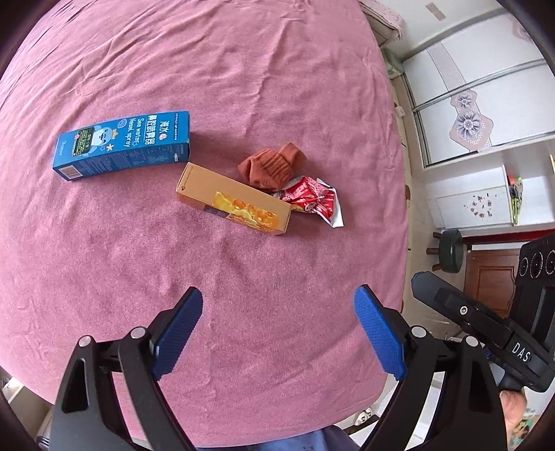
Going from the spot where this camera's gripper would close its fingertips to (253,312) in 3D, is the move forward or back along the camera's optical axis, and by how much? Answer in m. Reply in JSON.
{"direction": "forward", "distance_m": 0.120}

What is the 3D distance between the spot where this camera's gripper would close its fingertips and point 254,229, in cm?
13.8

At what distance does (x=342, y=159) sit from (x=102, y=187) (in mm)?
360

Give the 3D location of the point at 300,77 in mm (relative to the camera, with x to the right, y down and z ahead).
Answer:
(41, -284, 316)

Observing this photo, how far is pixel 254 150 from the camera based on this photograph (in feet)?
0.889

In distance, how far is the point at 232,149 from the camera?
259 mm

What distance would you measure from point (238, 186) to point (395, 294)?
0.361 m

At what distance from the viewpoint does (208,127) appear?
0.813 feet

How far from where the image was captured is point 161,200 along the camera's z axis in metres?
0.220

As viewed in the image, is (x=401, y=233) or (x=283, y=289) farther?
(x=401, y=233)

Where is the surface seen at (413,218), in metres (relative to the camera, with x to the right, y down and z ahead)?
(0.955, -0.098, 1.290)

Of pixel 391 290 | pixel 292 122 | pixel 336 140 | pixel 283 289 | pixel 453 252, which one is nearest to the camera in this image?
pixel 283 289

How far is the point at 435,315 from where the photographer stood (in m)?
1.468

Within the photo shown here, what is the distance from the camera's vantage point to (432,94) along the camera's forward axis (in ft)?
3.517

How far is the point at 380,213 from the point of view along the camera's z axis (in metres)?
0.367

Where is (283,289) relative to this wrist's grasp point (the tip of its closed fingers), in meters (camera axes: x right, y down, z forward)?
(0.007, 0.040, 0.140)

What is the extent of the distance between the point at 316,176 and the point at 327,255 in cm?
11.8

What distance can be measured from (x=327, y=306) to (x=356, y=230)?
130 mm

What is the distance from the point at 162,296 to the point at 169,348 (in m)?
0.170

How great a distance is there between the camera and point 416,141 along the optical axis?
49.70 inches

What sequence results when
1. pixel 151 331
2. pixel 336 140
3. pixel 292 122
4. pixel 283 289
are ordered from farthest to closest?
pixel 336 140 → pixel 292 122 → pixel 283 289 → pixel 151 331

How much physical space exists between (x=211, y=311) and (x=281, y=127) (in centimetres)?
27.0

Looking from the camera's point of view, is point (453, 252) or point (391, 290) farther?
point (453, 252)

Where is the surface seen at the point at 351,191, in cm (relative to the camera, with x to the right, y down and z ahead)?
(12.0, -6.7, 33.5)

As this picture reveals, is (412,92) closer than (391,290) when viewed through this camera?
No

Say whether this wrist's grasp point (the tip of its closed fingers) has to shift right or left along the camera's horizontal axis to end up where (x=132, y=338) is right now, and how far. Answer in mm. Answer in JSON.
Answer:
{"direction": "left", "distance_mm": 57}

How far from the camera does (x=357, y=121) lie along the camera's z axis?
0.363m
